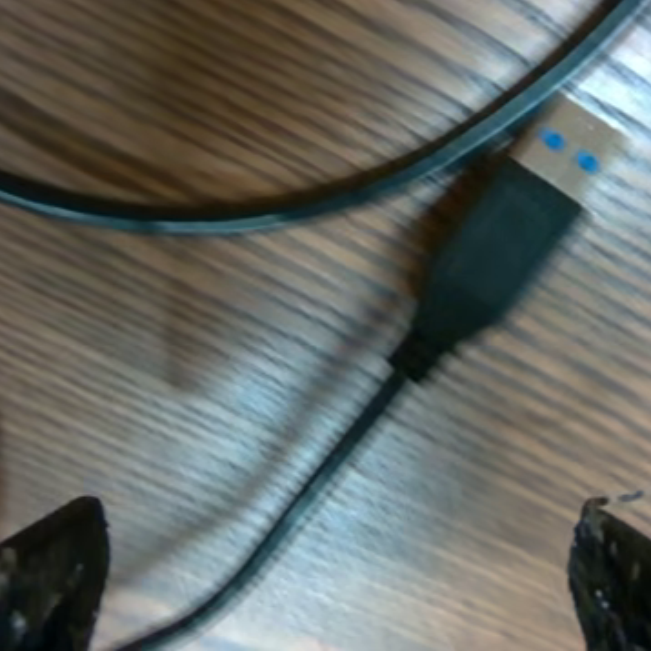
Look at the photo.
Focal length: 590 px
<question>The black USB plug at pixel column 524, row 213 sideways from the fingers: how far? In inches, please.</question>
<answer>Right by 1.1 in.</answer>
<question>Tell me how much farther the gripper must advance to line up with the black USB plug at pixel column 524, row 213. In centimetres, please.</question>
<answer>1.6 cm.</answer>
